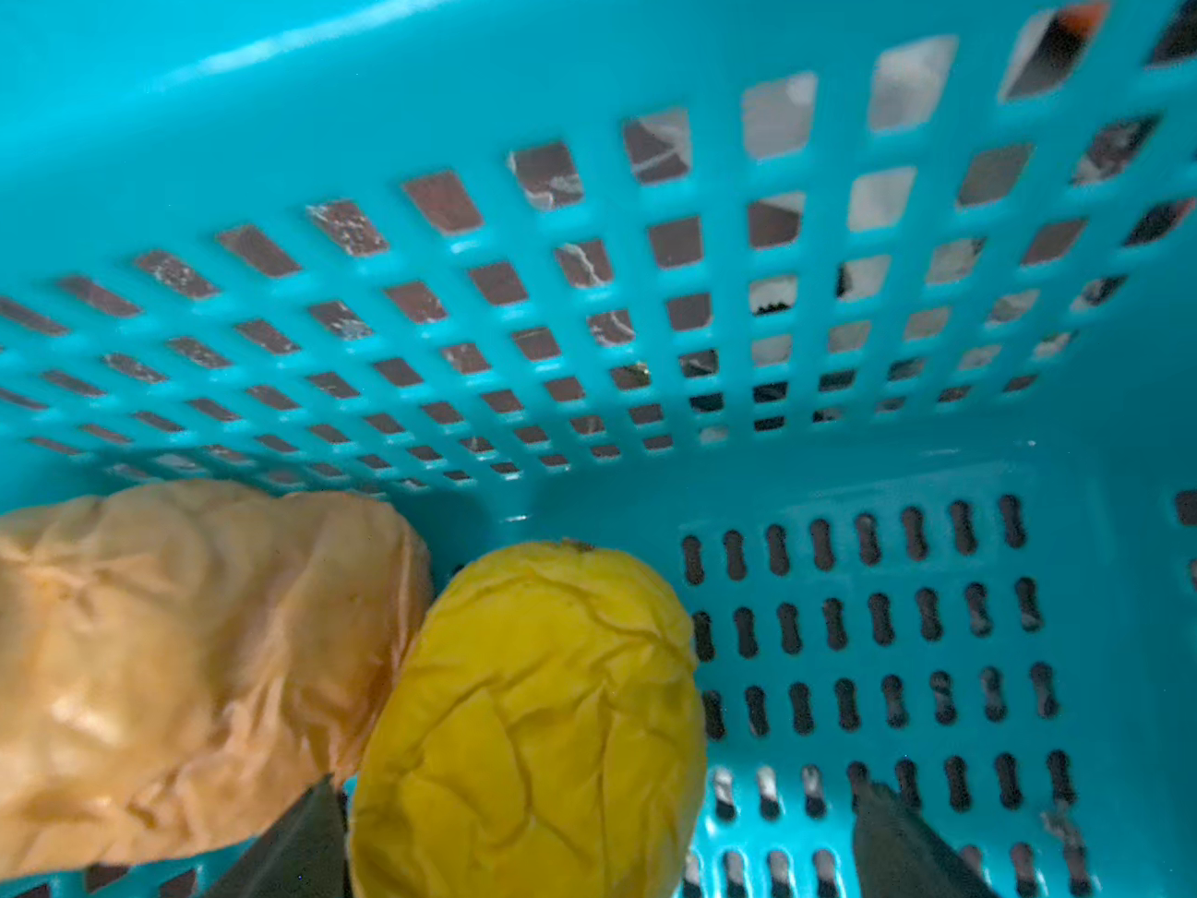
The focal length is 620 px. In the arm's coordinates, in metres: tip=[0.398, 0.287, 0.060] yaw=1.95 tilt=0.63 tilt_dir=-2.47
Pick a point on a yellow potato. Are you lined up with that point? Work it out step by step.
Yellow potato: at (536, 760)
Spot straight below the gripper: (596, 816)
Gap right in the picture ≈ -0.007 m
Gap up in the picture ≈ 0.008 m
Picture right, in the arm's axes = (cos(yaw), sin(yaw)) = (cos(1.95), sin(1.95)) = (-0.370, 0.929)
Picture up, in the arm's axes = (-sin(yaw), cos(yaw)) = (-0.929, -0.370)
Move = gap right × picture right + gap up × picture up = -0.007 × (-0.370, 0.929) + 0.008 × (-0.929, -0.370) = (-0.005, -0.009) m
New position = tip + move = (0.398, 0.287) + (-0.005, -0.009) = (0.393, 0.278) m
Distance to move = √((-0.005)² + (-0.009)²) = 0.010 m
Lined up (within 0.02 m)? 0.010 < 0.02, so yes
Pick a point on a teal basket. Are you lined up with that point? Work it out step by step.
Teal basket: at (585, 60)
Spot straight below the gripper: (596, 816)
Gap right in the picture ≈ 0.011 m
Gap up in the picture ≈ 0.071 m
Picture right, in the arm's axes = (cos(yaw), sin(yaw)) = (cos(1.95), sin(1.95)) = (-0.370, 0.929)
Picture up, in the arm's axes = (-sin(yaw), cos(yaw)) = (-0.929, -0.370)
Move = gap right × picture right + gap up × picture up = 0.011 × (-0.370, 0.929) + 0.071 × (-0.929, -0.370) = (-0.070, -0.016) m
New position = tip + move = (0.398, 0.287) + (-0.070, -0.016) = (0.328, 0.271) m
Distance to move = √((-0.070)² + (-0.016)²) = 0.072 m
Lined up (within 0.02 m)? 0.072 ≥ 0.02, so no
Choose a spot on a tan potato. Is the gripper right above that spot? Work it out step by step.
Tan potato: at (105, 673)
Spot straight below the gripper: (596, 816)
Gap right in the picture ≈ -0.063 m
Gap up in the picture ≈ 0.021 m
Picture right, in the arm's axes = (cos(yaw), sin(yaw)) = (cos(1.95), sin(1.95)) = (-0.370, 0.929)
Picture up, in the arm's axes = (-sin(yaw), cos(yaw)) = (-0.929, -0.370)
Move = gap right × picture right + gap up × picture up = -0.063 × (-0.370, 0.929) + 0.021 × (-0.929, -0.370) = (0.004, -0.066) m
New position = tip + move = (0.398, 0.287) + (0.004, -0.066) = (0.402, 0.221) m
Distance to move = √(0.004² + (-0.066)²) = 0.066 m
Lined up (within 0.02 m)? 0.066 ≥ 0.02, so no
